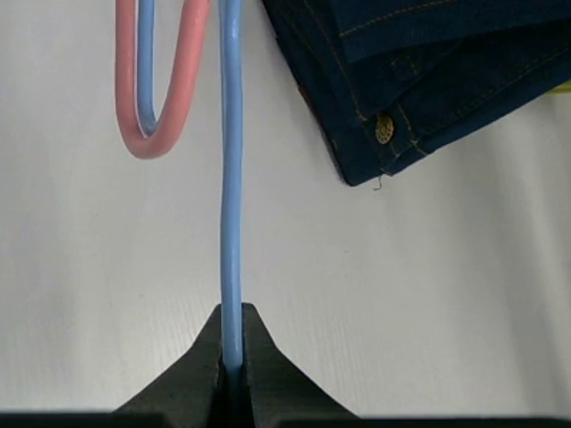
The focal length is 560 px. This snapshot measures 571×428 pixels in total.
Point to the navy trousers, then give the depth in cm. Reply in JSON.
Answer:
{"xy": [464, 3], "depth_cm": 29.4}

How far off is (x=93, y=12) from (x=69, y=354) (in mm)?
229

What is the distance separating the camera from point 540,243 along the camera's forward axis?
566 mm

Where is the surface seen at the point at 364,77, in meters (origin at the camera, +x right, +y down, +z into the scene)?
(0.053, -0.093, 0.395)

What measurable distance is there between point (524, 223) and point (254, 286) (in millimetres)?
303

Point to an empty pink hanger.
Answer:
(149,147)

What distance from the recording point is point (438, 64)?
350mm

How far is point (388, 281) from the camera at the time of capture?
1.510ft

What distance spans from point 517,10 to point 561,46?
0.122 ft

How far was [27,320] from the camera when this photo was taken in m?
0.316

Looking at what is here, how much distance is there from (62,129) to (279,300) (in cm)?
19.0

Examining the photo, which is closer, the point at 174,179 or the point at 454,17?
the point at 454,17

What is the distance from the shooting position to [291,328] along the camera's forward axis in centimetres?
40.6

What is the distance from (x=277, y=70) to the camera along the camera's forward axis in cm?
44.8

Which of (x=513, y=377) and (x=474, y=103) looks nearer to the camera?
(x=474, y=103)

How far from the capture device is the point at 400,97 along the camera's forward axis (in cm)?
38.1

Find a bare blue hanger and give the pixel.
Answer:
(231, 189)

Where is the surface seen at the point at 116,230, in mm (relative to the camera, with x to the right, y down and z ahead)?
(-110, 11, 355)

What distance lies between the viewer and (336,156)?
45.8 centimetres

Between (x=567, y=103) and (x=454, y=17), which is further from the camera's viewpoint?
(x=567, y=103)
